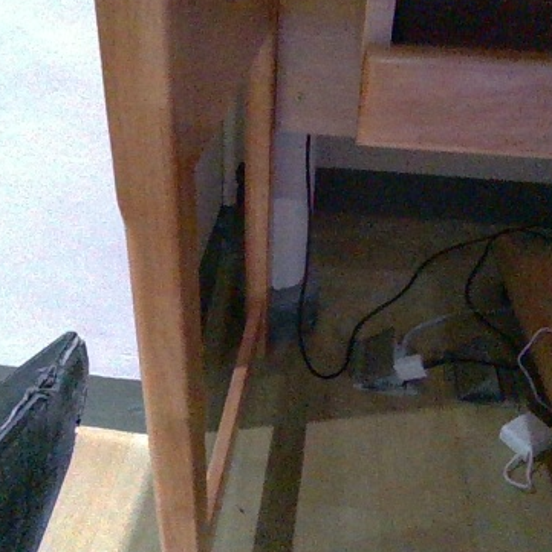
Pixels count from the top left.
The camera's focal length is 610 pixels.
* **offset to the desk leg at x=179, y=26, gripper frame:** left: 58mm, up: 3mm and forward: 258mm
